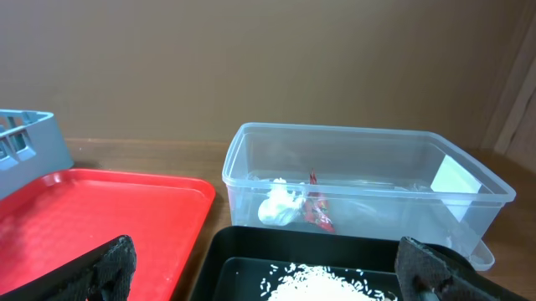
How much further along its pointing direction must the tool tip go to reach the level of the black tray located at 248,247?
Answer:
6.8 in
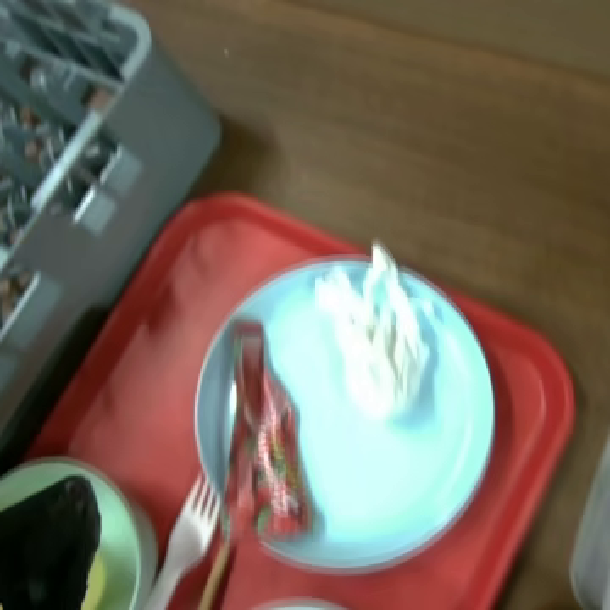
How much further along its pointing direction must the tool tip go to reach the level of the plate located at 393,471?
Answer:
7.5 in
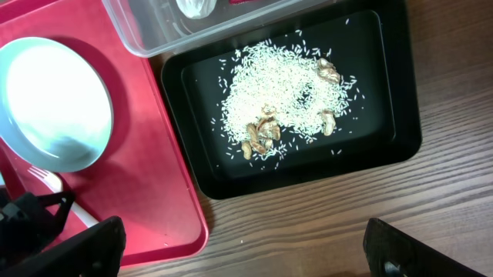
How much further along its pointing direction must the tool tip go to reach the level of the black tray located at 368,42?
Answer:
9.4 in
